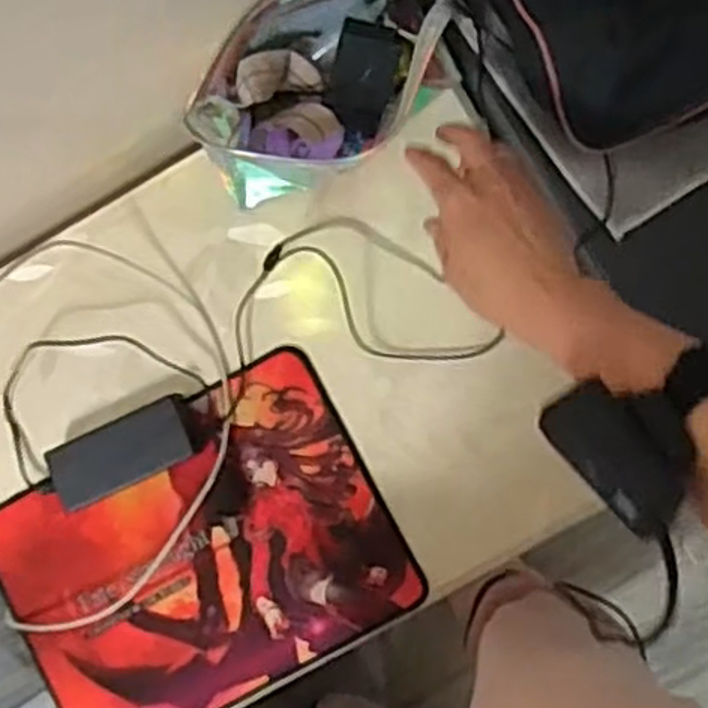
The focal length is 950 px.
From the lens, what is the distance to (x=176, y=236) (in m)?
0.778

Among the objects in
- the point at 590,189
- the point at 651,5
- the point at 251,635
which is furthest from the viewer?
the point at 251,635

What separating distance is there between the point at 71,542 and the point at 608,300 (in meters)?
0.509

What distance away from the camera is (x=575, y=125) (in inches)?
25.36

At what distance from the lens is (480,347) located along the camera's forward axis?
76.0 centimetres

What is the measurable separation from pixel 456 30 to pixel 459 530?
0.393 metres

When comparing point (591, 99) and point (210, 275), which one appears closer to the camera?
point (591, 99)

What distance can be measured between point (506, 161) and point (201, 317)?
0.329m

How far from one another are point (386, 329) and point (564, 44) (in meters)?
0.264

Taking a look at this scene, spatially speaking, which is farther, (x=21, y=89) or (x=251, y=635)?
(x=251, y=635)

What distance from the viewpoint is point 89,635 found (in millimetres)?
788

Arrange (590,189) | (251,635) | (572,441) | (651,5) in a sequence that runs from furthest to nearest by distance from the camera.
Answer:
(251,635) → (590,189) → (651,5) → (572,441)

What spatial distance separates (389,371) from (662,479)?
375mm

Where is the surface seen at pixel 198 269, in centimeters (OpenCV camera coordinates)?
(-12.9, -7.1, 78.6)

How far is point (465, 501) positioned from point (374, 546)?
0.081 meters

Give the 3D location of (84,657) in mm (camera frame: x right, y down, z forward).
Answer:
(-220, 247, 788)

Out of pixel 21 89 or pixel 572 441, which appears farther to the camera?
pixel 21 89

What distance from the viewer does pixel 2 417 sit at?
2.654ft

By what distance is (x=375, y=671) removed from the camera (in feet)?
4.240

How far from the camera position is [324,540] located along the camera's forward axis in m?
0.768

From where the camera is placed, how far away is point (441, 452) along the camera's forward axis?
77.1cm

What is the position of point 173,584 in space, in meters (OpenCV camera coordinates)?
(-0.147, 0.186, 0.780)

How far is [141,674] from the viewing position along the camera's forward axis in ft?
2.588
